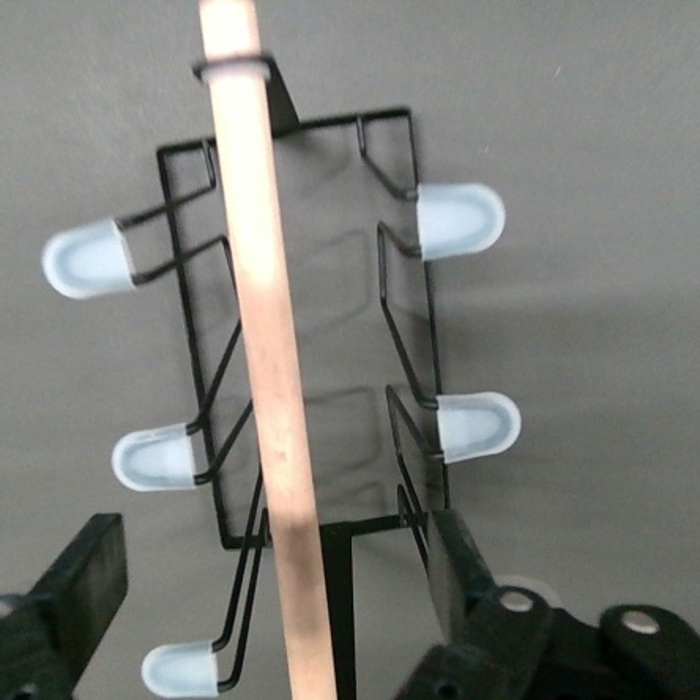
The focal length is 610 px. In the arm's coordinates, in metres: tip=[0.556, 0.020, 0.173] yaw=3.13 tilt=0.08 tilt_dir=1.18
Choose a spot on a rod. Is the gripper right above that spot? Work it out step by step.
Rod: pixel (257, 259)
Spot straight below the gripper: (279, 553)
Offset right in the picture: about -0.003 m
Offset up in the picture: about 0.080 m
Picture right, in the arm's axes = (cos(yaw), sin(yaw)) = (cos(3.13), sin(3.13)) = (-1.000, 0.012)
Picture up, in the arm's axes = (-sin(yaw), cos(yaw)) = (-0.012, -1.000)
Move = offset right * picture right + offset up * picture up = -0.003 * (-1.000, 0.012) + 0.080 * (-0.012, -1.000) = (0.002, -0.080) m
Goal = tip + move = (0.556, 0.020) + (0.002, -0.080) = (0.558, -0.060) m
Distance to move = sqrt(0.002^2 + (-0.080)^2) = 0.080 m
Lined up (within 0.02 m)? 0.080 >= 0.02, so no
